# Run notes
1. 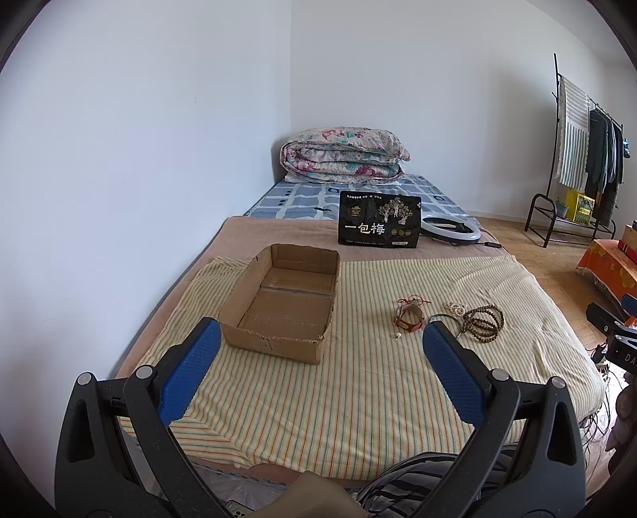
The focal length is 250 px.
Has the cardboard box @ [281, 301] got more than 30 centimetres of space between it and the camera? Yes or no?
yes
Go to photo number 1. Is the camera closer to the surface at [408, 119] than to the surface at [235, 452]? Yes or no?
no
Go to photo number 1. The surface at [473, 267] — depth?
58.1 centimetres
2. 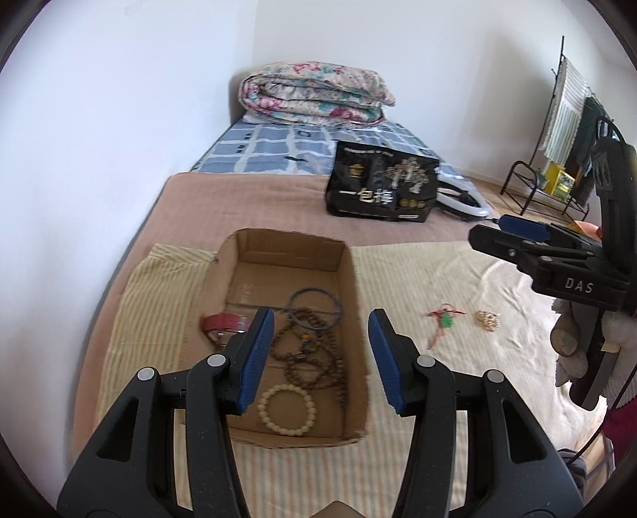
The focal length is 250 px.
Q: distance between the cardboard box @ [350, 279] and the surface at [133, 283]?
33.0 centimetres
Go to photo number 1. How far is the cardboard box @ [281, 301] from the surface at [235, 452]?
30.3 centimetres
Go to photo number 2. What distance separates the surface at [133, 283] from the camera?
30.2 centimetres
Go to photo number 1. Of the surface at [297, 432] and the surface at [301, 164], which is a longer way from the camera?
the surface at [301, 164]
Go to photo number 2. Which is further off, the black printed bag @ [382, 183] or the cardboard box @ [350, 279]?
the black printed bag
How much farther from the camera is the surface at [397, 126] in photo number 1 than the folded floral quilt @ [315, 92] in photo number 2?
65.2 centimetres
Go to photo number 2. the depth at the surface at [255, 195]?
52.2 centimetres
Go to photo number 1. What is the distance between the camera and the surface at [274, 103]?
123.8 centimetres
